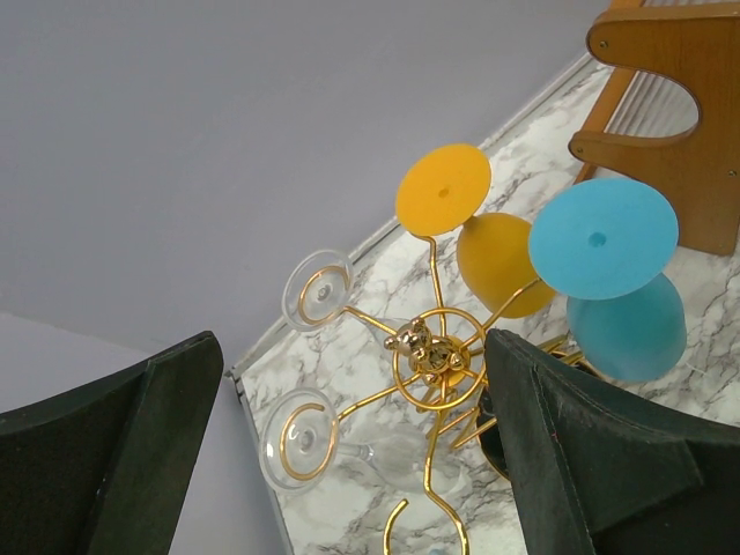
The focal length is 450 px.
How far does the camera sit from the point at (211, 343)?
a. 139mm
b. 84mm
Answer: a.
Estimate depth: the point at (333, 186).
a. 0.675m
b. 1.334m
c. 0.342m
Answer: a.
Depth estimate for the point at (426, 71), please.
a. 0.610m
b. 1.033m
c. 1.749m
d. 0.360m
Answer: a.
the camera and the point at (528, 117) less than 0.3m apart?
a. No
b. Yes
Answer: a.
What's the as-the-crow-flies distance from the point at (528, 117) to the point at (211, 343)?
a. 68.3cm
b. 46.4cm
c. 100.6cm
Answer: a.
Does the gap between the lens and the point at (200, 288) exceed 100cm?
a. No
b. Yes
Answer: a.
